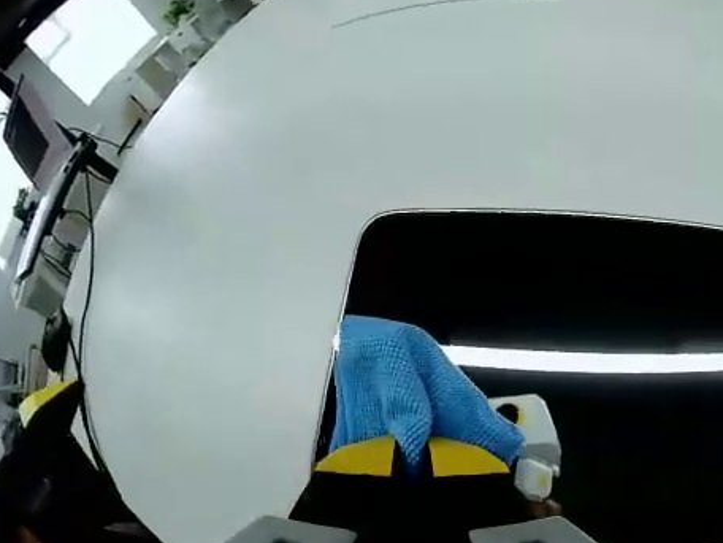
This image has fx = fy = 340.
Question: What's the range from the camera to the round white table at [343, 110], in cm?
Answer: 24.4

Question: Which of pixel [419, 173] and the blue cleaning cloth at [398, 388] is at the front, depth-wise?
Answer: blue cleaning cloth at [398, 388]

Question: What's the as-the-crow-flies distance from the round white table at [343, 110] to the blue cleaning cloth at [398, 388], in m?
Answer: 0.219

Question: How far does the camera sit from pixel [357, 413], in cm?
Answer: 11.2

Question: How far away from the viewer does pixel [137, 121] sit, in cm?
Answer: 342.6

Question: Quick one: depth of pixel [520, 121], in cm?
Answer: 17.6

